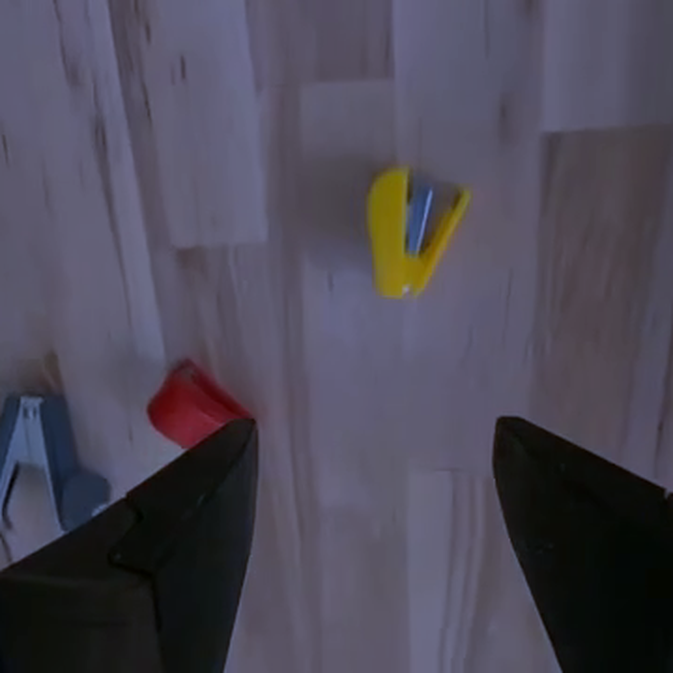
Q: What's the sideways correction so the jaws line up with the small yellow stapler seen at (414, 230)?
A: 17 mm right
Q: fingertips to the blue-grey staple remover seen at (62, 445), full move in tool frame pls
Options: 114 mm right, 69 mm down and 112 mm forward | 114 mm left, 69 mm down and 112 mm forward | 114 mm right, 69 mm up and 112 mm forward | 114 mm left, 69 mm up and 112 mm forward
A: 114 mm left, 69 mm down and 112 mm forward
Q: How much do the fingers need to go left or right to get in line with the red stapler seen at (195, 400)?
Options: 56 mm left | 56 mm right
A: 56 mm left
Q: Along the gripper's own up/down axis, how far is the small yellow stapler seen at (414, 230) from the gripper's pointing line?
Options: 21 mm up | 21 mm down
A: 21 mm up
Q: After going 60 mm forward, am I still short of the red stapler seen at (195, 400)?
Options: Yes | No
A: Yes
